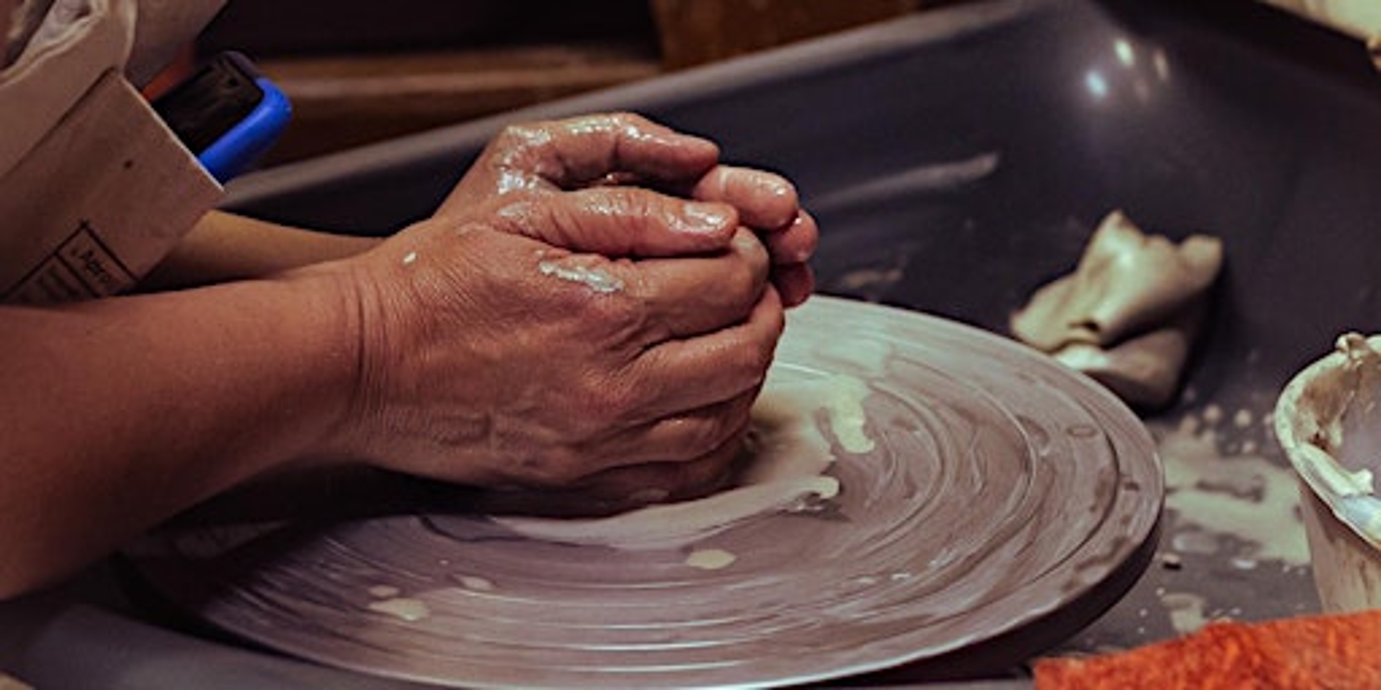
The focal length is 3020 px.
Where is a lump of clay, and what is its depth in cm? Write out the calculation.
Position in the image: (1126, 311)
Opposite edges: (1053, 354), (1220, 249)
Apparent span = sqrt((1220 - 1053)^2 + (354 - 249)^2) = 197 px
Actual span: about 7.0 cm
Depth = focal length * actual span / apparent span = 3020 * 7.0 / 197 = 107.3 cm
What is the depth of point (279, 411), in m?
0.730
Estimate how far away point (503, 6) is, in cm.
158.8
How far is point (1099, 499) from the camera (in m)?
0.778
